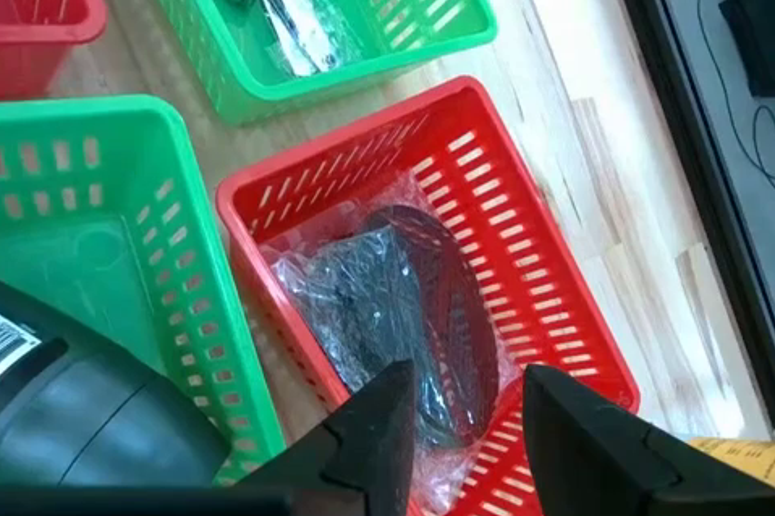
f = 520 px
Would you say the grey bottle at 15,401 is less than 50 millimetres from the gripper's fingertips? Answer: no
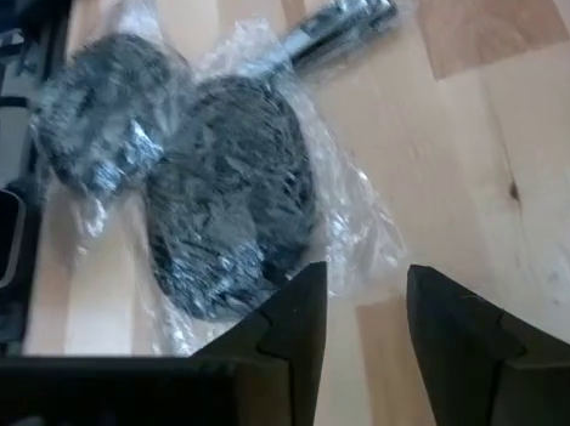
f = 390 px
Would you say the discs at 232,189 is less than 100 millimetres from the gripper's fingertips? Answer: yes
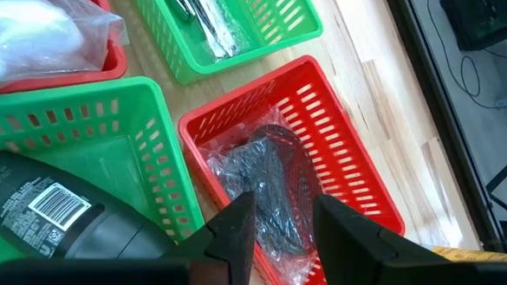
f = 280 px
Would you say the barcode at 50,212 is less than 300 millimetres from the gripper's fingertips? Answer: yes
